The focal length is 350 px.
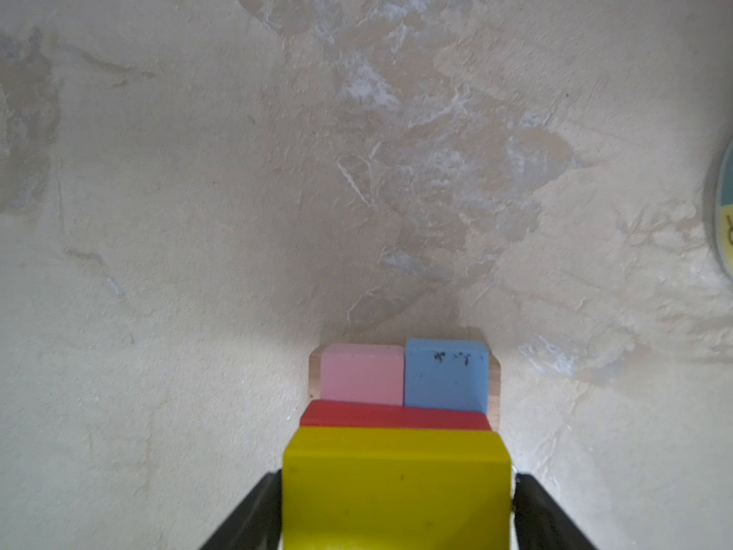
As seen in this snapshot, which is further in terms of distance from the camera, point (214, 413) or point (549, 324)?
point (214, 413)

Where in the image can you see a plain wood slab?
(495, 392)

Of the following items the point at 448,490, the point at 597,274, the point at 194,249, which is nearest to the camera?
the point at 448,490

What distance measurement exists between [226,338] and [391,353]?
79 millimetres

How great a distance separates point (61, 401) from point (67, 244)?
6.7cm

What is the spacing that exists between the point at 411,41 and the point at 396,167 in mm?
51

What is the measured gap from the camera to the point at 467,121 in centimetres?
14.3

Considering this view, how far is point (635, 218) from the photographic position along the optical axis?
5.33 inches

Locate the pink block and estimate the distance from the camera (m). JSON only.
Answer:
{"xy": [362, 374], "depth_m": 0.124}

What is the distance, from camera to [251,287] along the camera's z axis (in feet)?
0.53

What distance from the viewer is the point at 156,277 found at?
166 millimetres

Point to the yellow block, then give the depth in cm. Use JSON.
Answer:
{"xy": [394, 506], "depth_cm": 9.3}

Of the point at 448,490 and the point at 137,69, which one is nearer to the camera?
the point at 448,490

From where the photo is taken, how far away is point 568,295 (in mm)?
141

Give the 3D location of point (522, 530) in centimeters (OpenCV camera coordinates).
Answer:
(3.8, 5.8, 8.5)

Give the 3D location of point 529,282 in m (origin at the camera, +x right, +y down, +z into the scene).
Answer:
(0.069, 0.003, 0.143)

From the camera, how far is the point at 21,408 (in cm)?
17.8

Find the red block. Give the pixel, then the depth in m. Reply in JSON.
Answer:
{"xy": [394, 416], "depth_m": 0.115}

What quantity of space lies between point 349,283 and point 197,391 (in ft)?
0.27

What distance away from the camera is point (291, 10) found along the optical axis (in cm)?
15.2

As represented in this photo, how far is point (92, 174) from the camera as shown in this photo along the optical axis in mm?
168
